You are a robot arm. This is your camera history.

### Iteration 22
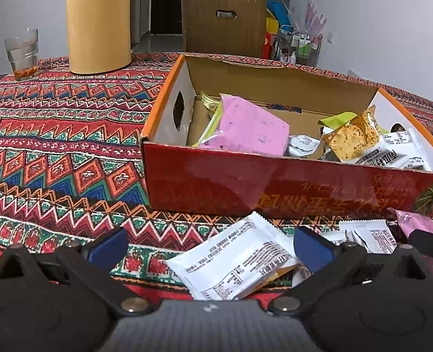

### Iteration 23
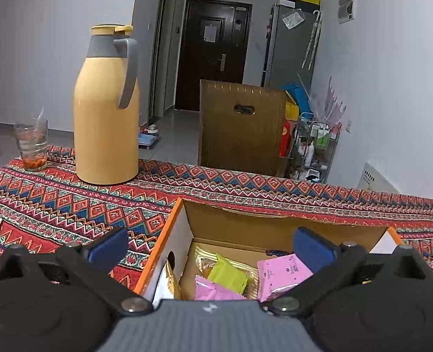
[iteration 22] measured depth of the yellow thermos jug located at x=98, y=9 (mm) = 367
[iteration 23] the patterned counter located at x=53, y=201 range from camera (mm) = 399
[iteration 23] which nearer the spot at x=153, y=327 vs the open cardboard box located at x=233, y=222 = spot at x=153, y=327
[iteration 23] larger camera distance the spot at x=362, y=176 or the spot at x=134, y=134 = spot at x=362, y=176
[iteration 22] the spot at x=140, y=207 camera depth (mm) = 213
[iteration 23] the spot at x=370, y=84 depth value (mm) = 1402
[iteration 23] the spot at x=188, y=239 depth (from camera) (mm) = 347
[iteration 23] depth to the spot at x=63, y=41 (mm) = 2223
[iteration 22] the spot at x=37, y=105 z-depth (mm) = 338
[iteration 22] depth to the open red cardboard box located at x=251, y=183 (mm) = 186
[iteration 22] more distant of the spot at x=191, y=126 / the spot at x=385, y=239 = spot at x=191, y=126
